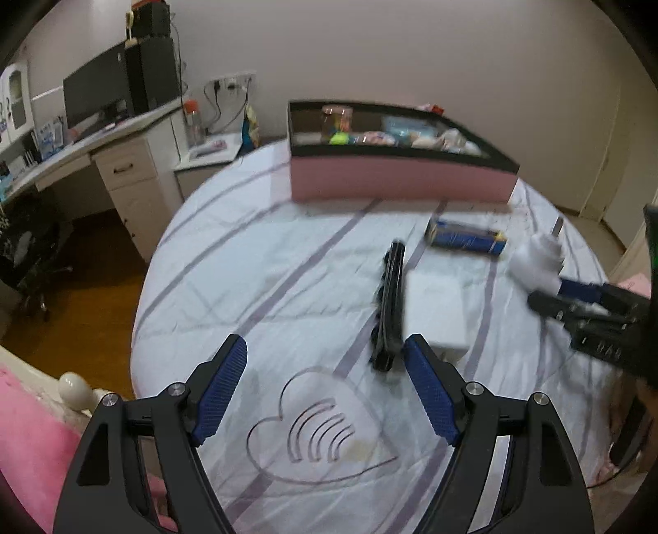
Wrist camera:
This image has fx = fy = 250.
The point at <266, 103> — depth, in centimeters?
Roughly 108.2 cm.
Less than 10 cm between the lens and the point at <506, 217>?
No.
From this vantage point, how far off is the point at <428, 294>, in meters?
Roughly 0.136 m.
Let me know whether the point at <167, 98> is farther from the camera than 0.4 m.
Yes.
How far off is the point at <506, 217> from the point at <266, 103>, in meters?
Roughly 1.270 m.
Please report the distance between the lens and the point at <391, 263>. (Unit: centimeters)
Roughly 15.9 cm.
